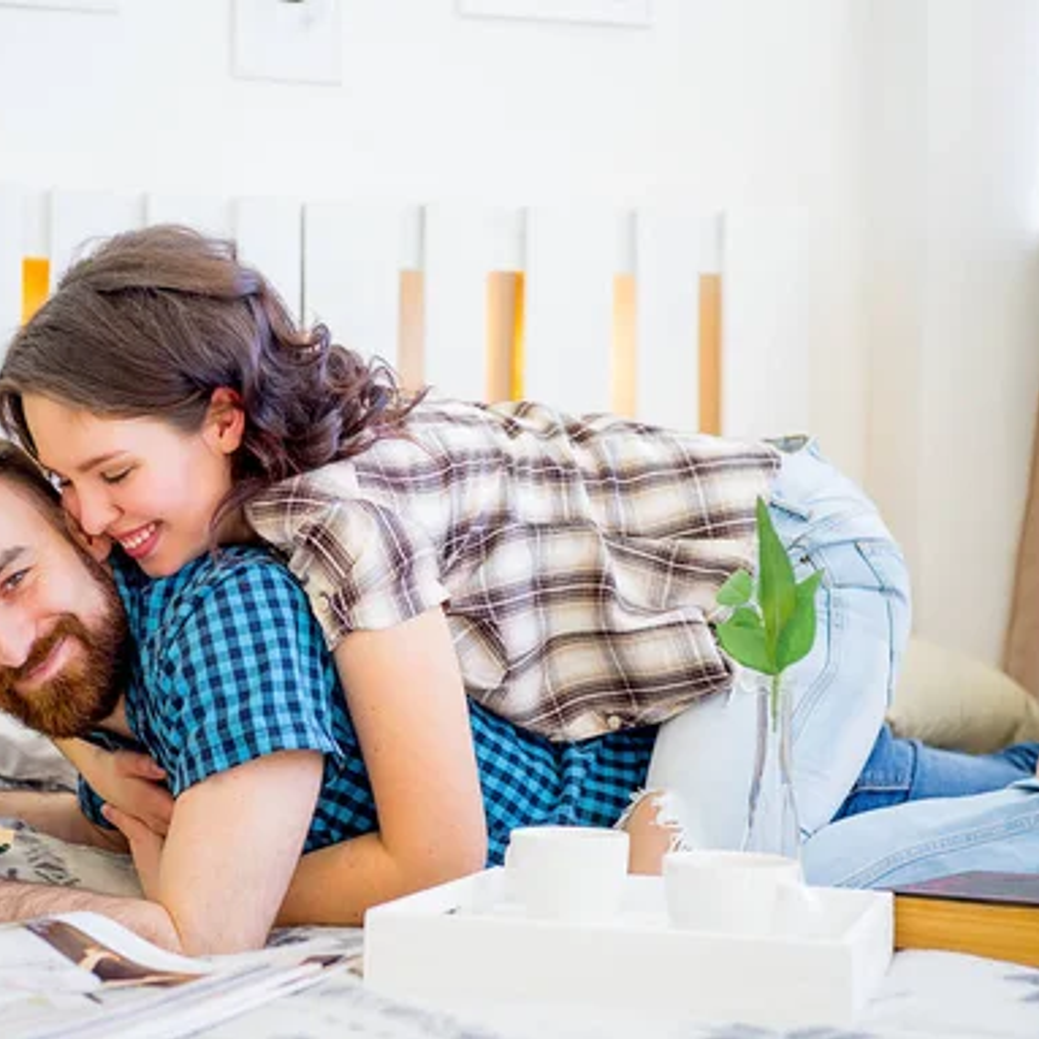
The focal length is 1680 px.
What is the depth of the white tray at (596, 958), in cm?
105.4
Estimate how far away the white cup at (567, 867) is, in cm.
113.6
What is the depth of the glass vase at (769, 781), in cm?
123.9
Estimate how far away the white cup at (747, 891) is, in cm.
109.6
